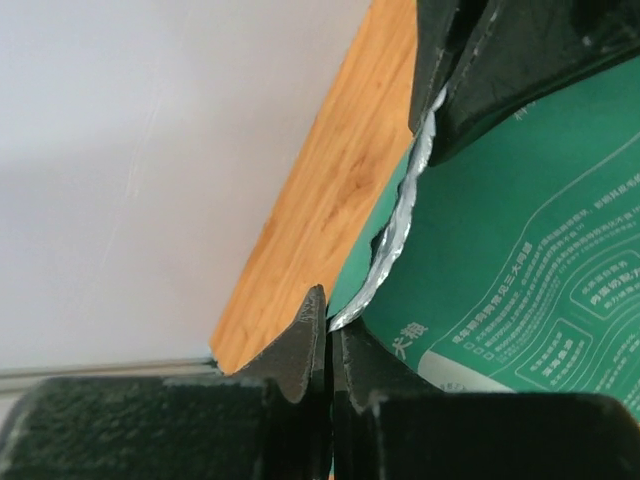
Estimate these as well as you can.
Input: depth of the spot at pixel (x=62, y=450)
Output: 3.1cm
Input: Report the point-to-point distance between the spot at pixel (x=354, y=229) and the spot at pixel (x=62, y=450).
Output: 57.3cm
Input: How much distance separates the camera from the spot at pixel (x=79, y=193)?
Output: 56.7cm
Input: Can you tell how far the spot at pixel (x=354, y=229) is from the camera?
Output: 59.9cm
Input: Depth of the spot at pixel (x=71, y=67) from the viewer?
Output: 49.1cm
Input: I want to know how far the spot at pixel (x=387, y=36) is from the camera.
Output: 60.4cm
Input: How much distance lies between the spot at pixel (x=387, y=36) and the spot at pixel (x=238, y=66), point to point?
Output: 21.2cm
